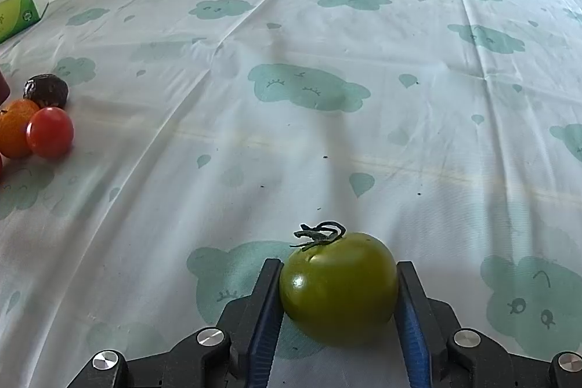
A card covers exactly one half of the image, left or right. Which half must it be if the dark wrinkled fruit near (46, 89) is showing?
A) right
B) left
A) right

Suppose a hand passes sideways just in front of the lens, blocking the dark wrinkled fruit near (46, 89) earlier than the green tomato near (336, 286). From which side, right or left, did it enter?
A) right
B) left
B) left

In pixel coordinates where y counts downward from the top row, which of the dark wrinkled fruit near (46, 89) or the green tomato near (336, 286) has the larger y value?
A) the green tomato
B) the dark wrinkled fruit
A) the green tomato

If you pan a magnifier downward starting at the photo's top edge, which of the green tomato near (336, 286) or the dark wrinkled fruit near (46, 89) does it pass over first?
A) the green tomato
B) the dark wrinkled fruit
B) the dark wrinkled fruit

